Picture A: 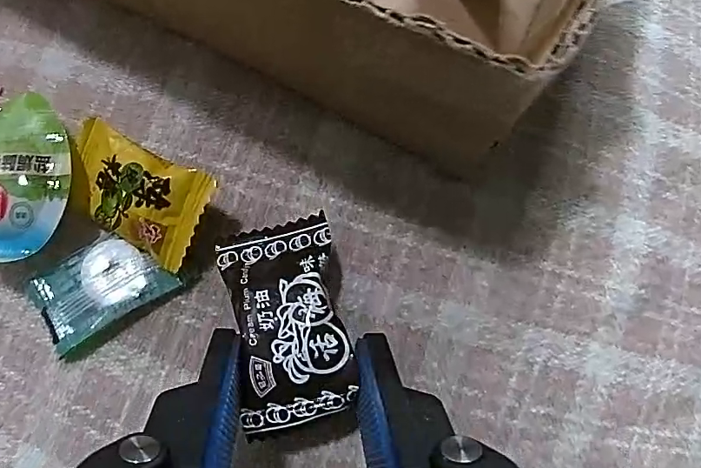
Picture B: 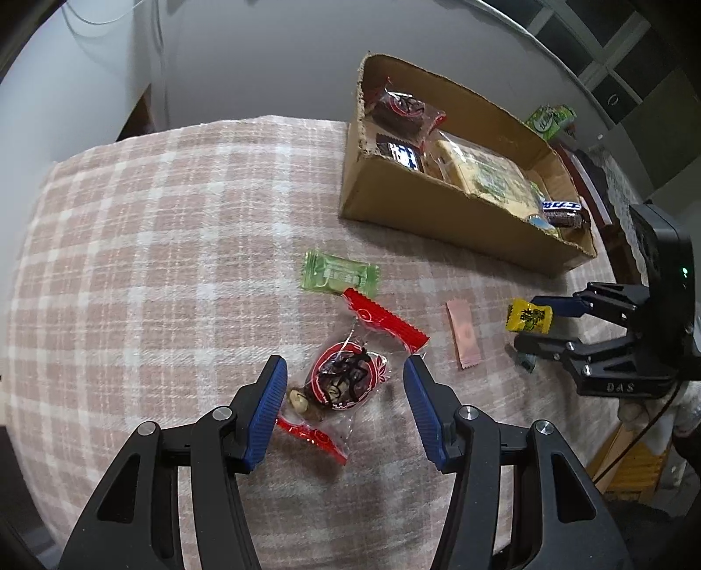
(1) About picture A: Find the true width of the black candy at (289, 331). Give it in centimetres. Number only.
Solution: 2.2
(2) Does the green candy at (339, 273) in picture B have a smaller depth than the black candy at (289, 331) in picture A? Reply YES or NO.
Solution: NO
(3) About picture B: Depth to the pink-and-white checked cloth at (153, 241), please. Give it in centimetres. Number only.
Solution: 14.2
